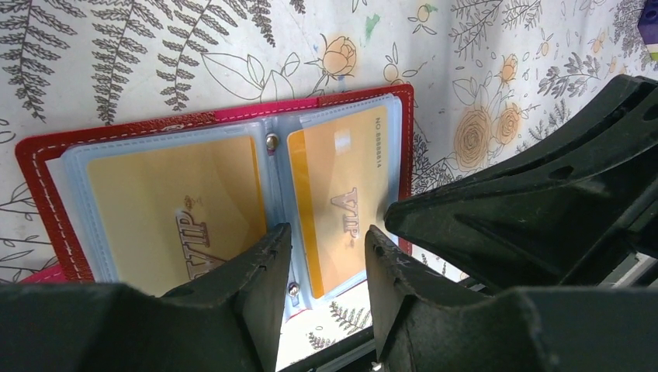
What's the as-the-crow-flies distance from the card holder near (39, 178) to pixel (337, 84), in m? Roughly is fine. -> My estimate is 0.12m.
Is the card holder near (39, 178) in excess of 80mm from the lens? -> yep
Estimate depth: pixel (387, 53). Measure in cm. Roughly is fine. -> 16cm, roughly.
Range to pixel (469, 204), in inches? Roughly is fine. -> Somewhere near 6in.
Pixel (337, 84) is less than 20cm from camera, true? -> yep
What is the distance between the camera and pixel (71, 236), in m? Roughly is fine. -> About 0.11m.
